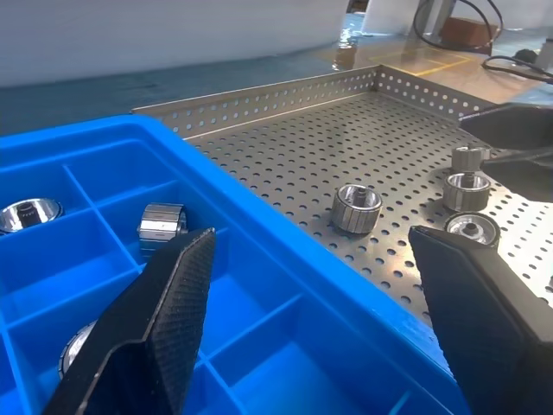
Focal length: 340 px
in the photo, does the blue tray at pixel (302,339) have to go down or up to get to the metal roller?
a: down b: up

b

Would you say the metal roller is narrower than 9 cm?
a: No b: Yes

b

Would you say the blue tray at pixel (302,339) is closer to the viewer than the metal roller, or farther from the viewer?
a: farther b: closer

b

